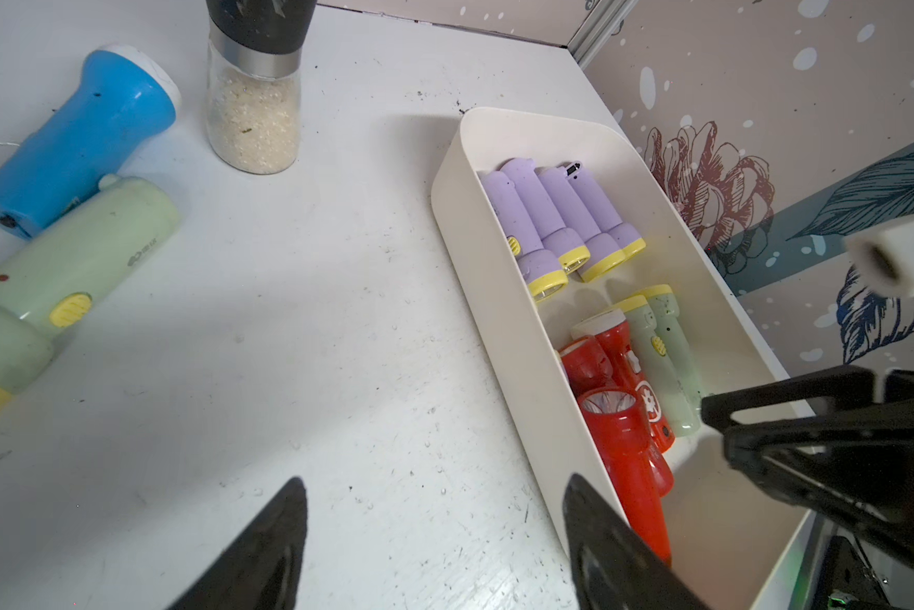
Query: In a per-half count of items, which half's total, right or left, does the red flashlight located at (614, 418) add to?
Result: right
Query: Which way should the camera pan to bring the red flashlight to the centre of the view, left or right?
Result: right
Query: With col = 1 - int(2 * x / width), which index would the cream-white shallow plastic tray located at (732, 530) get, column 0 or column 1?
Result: column 0
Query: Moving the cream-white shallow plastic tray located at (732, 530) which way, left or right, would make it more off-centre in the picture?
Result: right
